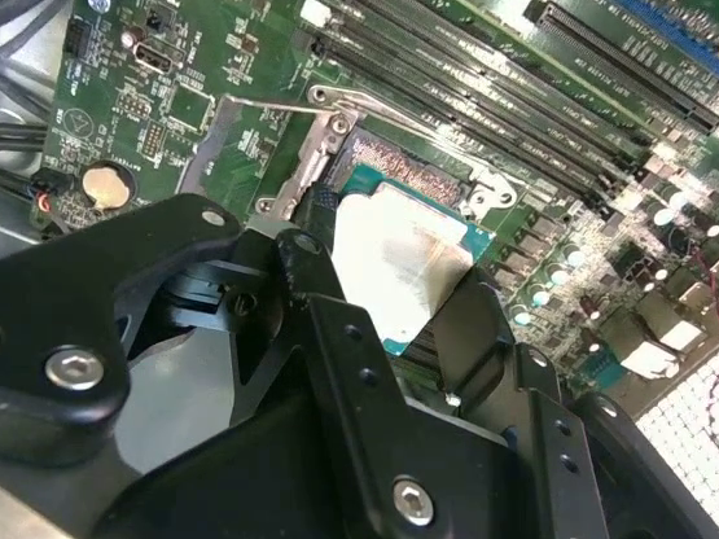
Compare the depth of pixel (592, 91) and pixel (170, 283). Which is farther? Pixel (592, 91) is further away.
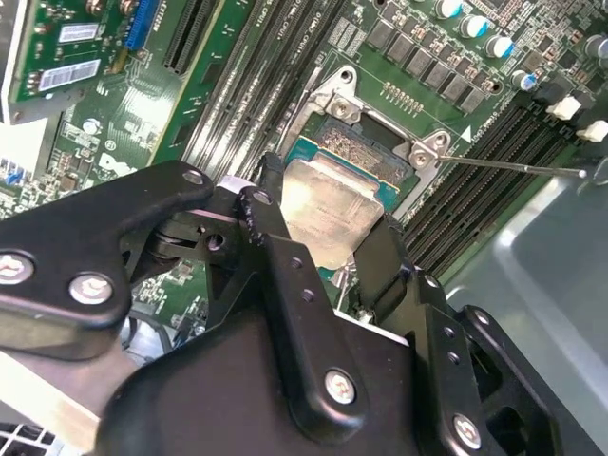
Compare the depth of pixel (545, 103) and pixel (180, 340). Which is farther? Pixel (180, 340) is further away.
